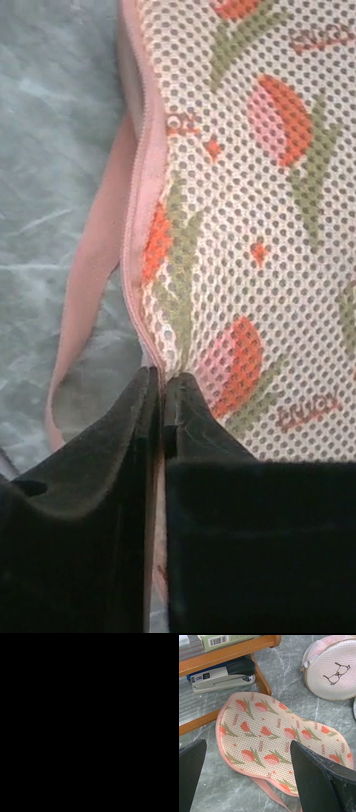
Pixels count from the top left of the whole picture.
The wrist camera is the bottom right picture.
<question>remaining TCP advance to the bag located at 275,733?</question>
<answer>0.120 metres</answer>
